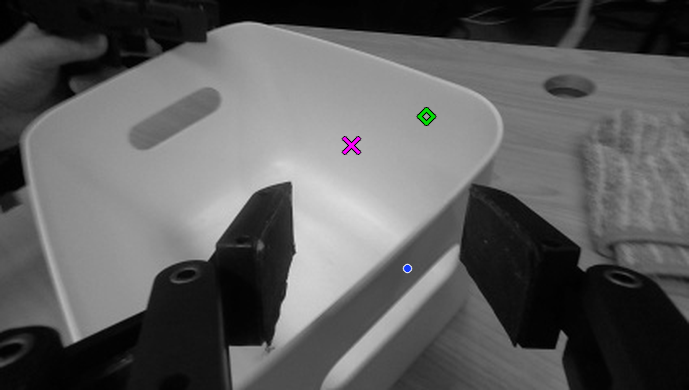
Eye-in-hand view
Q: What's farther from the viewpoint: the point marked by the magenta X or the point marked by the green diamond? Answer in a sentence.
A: Between the point marked by the magenta X and the point marked by the green diamond, the greater distance from the camera belongs to the point marked by the magenta X.
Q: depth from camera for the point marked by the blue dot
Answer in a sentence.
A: The depth of the point marked by the blue dot is 4.5in.
